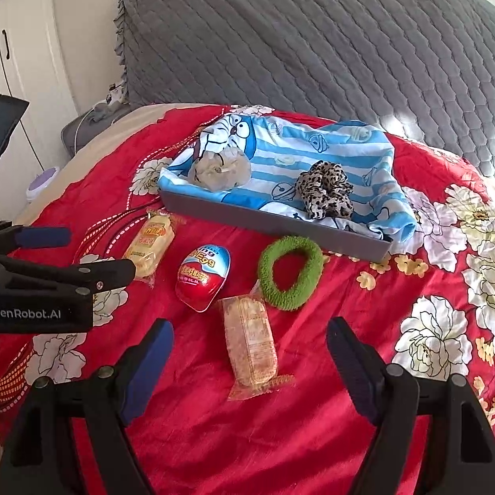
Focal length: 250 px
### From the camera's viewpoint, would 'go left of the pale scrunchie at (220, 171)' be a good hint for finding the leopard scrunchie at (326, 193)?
no

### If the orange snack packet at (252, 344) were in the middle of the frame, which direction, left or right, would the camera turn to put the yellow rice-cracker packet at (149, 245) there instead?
left

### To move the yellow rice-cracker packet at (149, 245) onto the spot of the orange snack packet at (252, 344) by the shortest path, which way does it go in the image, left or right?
right

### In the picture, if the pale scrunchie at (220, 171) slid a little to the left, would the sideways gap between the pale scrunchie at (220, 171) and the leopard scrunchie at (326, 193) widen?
yes

